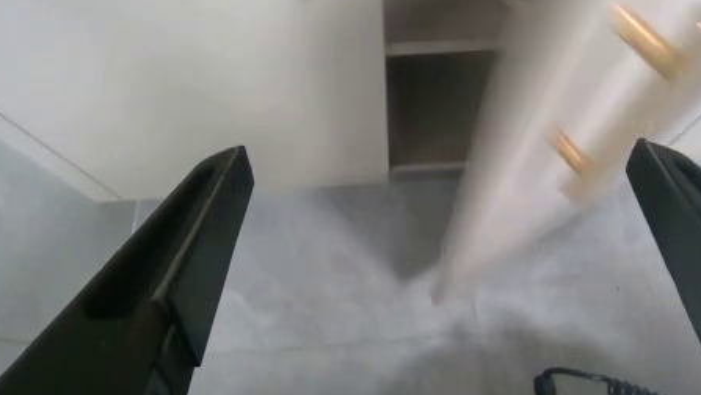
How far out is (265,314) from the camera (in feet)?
2.595

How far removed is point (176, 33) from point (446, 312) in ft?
1.799

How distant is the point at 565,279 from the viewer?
0.772 meters

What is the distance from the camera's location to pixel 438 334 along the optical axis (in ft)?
2.498

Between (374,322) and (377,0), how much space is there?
52.0cm

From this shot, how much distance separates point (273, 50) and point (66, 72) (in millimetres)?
174

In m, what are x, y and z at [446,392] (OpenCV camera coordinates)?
(0.139, 0.280, 0.734)

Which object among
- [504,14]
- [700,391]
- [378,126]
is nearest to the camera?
[504,14]

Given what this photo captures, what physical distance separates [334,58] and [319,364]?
48.0cm

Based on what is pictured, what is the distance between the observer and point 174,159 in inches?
24.25

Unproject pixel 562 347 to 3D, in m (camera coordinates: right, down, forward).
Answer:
(0.317, 0.224, 0.742)

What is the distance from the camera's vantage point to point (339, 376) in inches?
29.54

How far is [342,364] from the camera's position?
0.756 m

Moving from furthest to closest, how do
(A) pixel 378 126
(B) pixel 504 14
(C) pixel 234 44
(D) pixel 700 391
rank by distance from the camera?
(D) pixel 700 391, (A) pixel 378 126, (B) pixel 504 14, (C) pixel 234 44

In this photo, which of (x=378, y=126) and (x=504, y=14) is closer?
(x=504, y=14)

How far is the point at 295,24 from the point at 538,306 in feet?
1.887

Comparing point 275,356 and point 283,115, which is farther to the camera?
point 275,356

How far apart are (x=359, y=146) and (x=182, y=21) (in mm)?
271

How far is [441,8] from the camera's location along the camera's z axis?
49.3 cm

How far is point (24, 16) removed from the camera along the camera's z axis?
15.12 inches

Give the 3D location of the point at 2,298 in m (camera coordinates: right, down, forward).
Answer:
(-0.370, 0.108, 0.593)

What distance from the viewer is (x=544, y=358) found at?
739mm

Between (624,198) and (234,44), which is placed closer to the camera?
(234,44)
